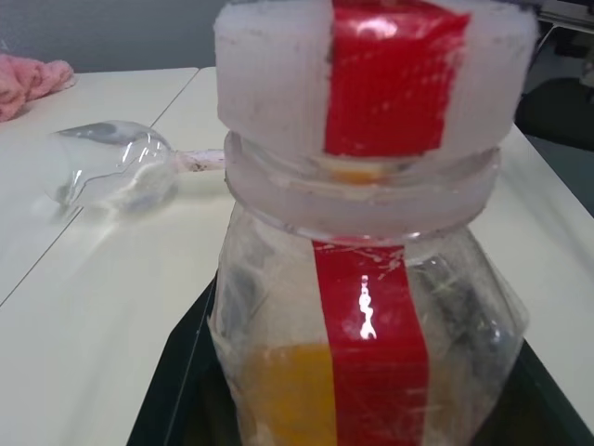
| point [94, 268] distance to camera | 25.1 cm |
| camera range to point [88, 172] | 26.7 cm |
| camera depth of point [70, 295] | 23.5 cm |
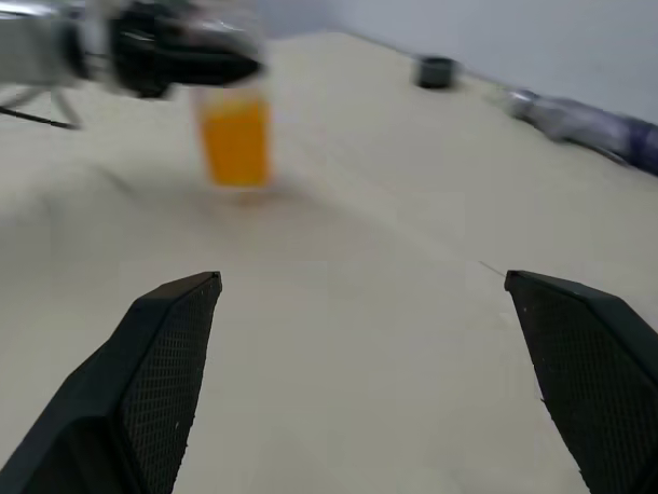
| point [375, 177] distance to camera | 44.2 cm |
| camera range to point [138, 346] | 6.5 cm |
| camera depth of point [415, 80] | 66.4 cm |
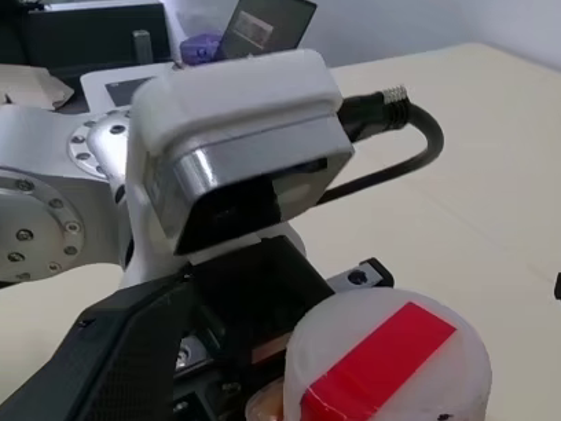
| point [179, 121] distance to camera | 10.5 cm |
| camera range to point [150, 374] | 8.1 cm |
| camera depth of point [436, 207] | 45.6 cm |
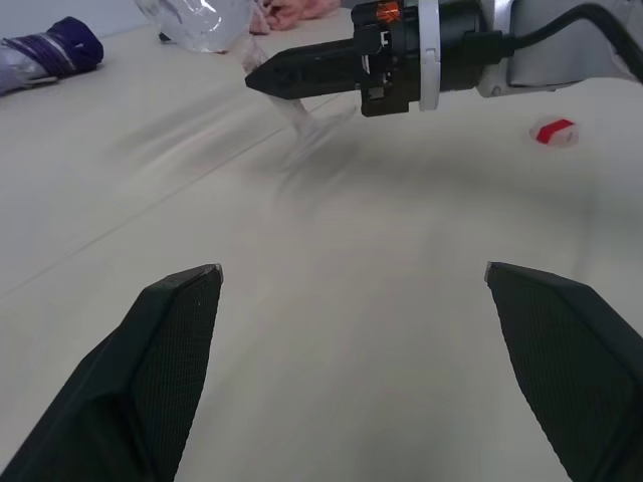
| point [153, 359] distance to camera | 6.4 cm |
| camera range to point [520, 328] | 8.8 cm |
| camera depth of point [24, 67] | 41.9 cm |
